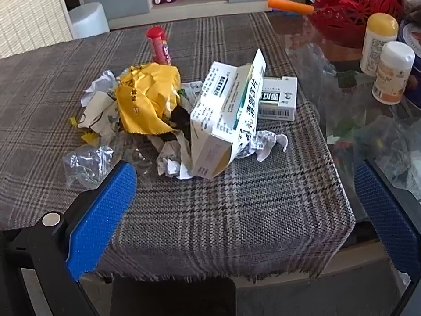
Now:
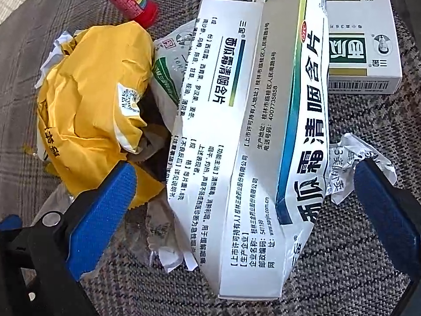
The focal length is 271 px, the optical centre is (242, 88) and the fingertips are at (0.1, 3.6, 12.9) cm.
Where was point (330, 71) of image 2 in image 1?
[261, 101]
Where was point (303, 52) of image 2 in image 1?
[249, 84]
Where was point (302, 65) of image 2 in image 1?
[248, 87]
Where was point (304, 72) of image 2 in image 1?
[248, 89]
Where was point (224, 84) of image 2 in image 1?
[218, 90]
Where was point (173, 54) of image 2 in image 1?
[188, 89]
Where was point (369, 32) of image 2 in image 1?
[282, 91]
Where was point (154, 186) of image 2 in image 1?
[174, 132]
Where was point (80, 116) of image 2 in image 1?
[152, 89]
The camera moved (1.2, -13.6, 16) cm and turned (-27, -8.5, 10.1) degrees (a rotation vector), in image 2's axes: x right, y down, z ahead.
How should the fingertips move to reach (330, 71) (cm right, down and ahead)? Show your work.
In image 1: (261, 101)
Lens distortion: small
With the camera's turn undone = (261, 101) rotated by (27, 8.5, -10.1) degrees = (297, -43)
Parallax in y = -43 - 71 = -114 px
Pixels from centre = -43 - 88 = -131 px
Depth = (focal length · move down - pixels from centre · move ahead) / parallax = (271 · (-13.6) - (-131) · 16) / (-114) = (-3685.6 - (-2096)) / (-114) = -1589.6 / (-114) = 13.9 cm
Right of the camera ≈ 4.7 cm
Down from the camera ≈ -0.9 cm
Offset = (right, down, depth) - fingertips = (4.7, -0.9, 13.9) - (0.1, 3.6, 12.9) = (4.6, -4.5, 1.0) cm
Would the fingertips close on that exact spot? no
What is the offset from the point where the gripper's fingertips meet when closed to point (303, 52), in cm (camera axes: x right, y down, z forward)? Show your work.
In image 1: (249, 84)
Lens distortion: small
With the camera's turn undone = (249, 84) rotated by (27, 8.5, -10.1) degrees = (280, -61)
Parallax in y = -61 - 52 = -113 px
Pixels from centre = -61 - 88 = -149 px
Depth = (focal length · move down - pixels from centre · move ahead) / parallax = (271 · (-13.6) - (-149) · 16) / (-113) = (-3685.6 - (-2384)) / (-113) = -1301.6 / (-113) = 11.5 cm
Right of the camera = (x - centre x) · depth / focal length = (303 - 242) · 11.5 / 271 = 2.6 cm
Down from the camera = (y - centre y) · depth / focal length = (52 - 88) · 11.5 / 271 = -1.5 cm
Offset = (right, down, depth) - fingertips = (2.6, -1.5, 11.5) - (0.1, 3.6, 12.9) = (2.5, -5.1, -1.4) cm
Would the fingertips close on that exact spot? no
